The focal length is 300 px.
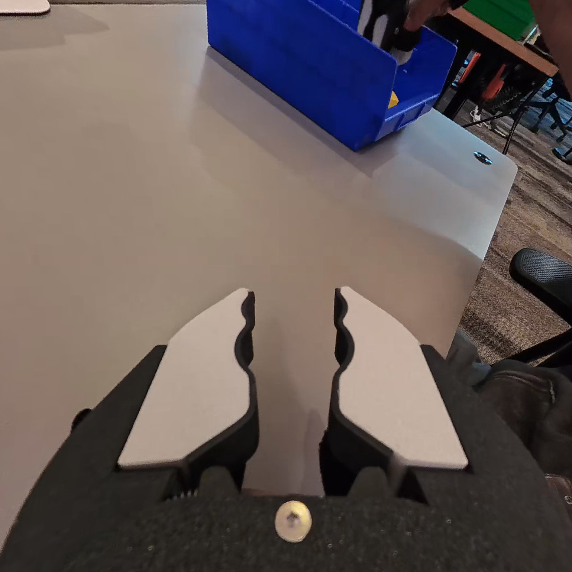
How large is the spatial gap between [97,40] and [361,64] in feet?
0.973

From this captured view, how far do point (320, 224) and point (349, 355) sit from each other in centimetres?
22.3

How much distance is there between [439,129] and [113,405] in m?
0.630

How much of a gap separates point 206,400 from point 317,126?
0.415 m

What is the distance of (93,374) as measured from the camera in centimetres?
16.6

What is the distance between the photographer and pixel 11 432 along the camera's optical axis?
0.141 m

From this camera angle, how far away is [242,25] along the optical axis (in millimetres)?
406

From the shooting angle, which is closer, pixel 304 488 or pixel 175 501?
pixel 175 501

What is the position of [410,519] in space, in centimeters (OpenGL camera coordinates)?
(2.1, -3.8, -4.5)

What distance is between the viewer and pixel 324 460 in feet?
0.549

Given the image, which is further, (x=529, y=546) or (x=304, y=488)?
(x=304, y=488)

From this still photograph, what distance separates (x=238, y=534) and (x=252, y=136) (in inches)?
14.57

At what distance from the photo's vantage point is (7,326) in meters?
0.169

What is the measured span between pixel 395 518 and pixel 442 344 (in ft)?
0.770

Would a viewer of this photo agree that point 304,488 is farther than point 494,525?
Yes

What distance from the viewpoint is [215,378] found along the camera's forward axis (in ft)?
0.261

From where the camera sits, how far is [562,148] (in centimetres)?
324.3

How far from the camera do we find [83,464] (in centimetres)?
5.9

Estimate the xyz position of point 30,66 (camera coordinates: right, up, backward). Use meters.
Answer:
(-0.238, 0.202, -0.313)

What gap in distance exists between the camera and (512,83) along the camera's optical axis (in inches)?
57.13

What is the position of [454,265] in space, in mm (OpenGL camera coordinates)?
(183, 19, -318)
